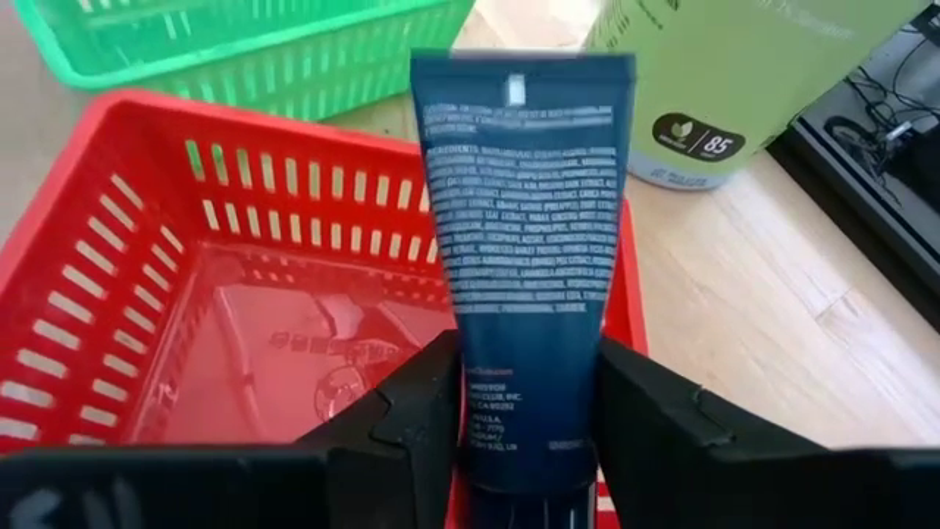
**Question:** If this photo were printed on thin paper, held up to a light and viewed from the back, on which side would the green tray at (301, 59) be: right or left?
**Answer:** right

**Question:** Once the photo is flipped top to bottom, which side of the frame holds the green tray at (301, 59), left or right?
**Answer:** left

